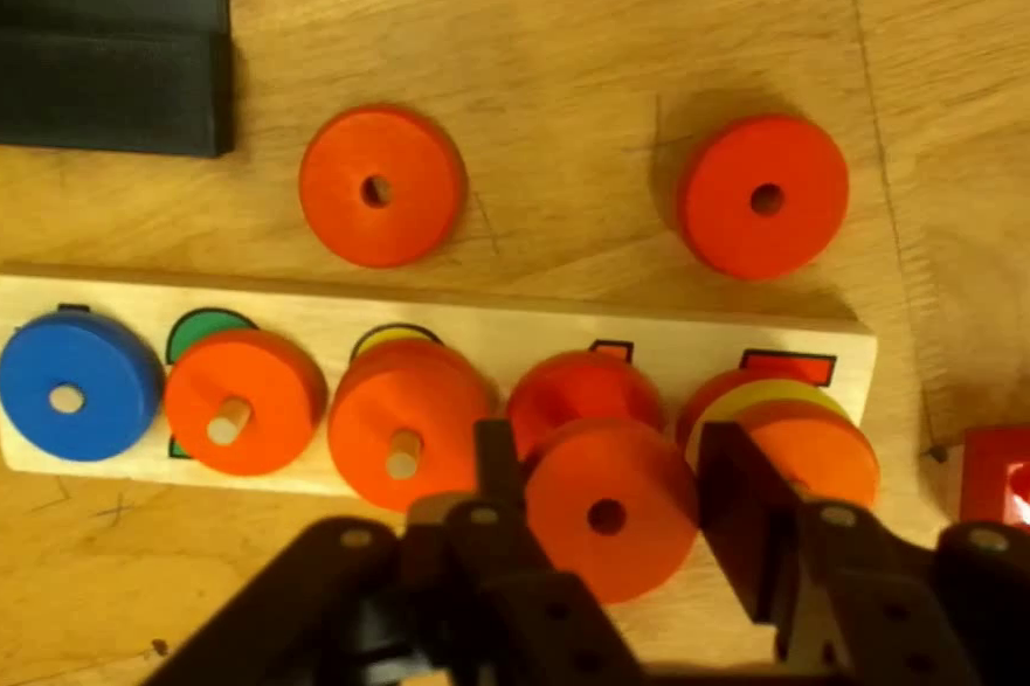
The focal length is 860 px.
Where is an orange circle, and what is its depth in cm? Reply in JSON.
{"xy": [377, 144], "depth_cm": 19.0}
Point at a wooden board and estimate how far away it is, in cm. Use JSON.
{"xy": [683, 345], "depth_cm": 20.2}
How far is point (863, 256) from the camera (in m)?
0.203
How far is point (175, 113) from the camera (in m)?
0.187
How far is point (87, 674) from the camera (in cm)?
26.3
